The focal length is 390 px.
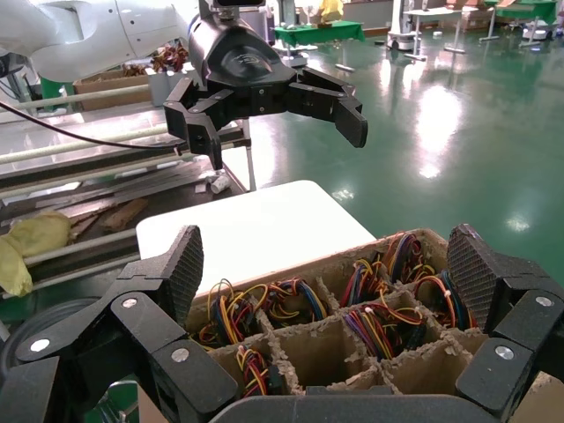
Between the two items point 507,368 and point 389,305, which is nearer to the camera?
point 507,368

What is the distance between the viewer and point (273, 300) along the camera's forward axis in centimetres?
50.9

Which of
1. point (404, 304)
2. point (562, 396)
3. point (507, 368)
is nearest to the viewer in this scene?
point (507, 368)

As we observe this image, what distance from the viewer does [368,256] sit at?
1.819ft

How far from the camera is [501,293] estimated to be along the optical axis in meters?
0.11

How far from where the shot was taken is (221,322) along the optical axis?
454mm

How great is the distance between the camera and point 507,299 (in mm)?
106

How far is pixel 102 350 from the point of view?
0.09 meters

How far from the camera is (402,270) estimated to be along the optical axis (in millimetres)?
545

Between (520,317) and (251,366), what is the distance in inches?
14.93

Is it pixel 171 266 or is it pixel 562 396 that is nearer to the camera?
pixel 171 266

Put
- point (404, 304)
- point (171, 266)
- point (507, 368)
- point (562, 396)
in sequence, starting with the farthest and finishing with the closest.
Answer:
point (404, 304) → point (562, 396) → point (171, 266) → point (507, 368)

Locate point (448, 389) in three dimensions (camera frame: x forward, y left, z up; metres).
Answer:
(0.443, -0.197, -0.211)

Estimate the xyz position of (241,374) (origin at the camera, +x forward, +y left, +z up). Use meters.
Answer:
(0.432, 0.045, -0.183)

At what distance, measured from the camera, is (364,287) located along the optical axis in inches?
20.49

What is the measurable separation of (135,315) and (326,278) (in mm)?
466

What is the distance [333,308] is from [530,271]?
1.315 feet

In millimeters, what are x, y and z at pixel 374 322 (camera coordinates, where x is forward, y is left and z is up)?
(455, -111, -134)

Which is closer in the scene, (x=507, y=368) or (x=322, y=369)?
(x=507, y=368)

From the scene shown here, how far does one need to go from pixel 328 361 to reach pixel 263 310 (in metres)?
0.11

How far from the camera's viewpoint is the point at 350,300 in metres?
0.50

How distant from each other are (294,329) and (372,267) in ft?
0.48

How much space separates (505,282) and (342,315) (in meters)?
0.39
